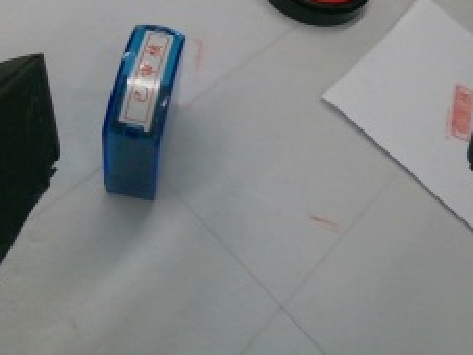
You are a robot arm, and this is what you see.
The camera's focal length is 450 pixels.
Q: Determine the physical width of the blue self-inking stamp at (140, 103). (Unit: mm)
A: Around 18 mm across.
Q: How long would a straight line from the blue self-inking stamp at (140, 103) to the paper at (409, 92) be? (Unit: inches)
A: Close to 6.2 in.
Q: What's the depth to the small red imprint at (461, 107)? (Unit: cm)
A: Somewhere near 24.6 cm.
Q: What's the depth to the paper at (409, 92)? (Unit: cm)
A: It's about 24.4 cm away.
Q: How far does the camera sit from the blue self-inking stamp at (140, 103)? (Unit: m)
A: Its depth is about 0.147 m.
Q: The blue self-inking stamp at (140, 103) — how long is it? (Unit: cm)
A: It comes to about 6.7 cm.
